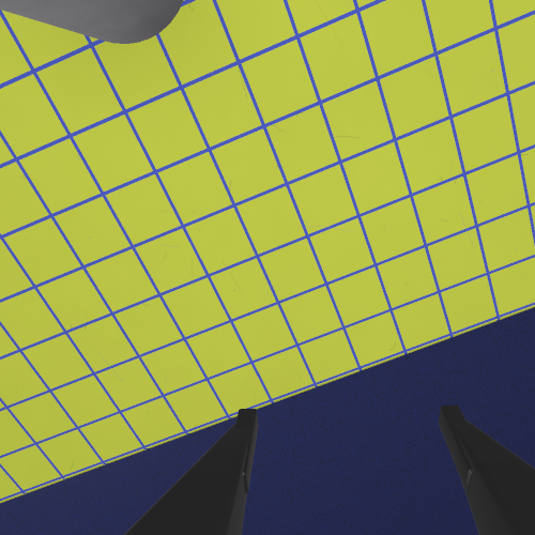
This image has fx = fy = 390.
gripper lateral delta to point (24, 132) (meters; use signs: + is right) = -0.130
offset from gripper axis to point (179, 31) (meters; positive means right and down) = -0.063, -0.109
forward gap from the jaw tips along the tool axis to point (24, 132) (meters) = 0.088
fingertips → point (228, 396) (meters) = 0.113
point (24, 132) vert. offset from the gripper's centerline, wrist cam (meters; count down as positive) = -0.072
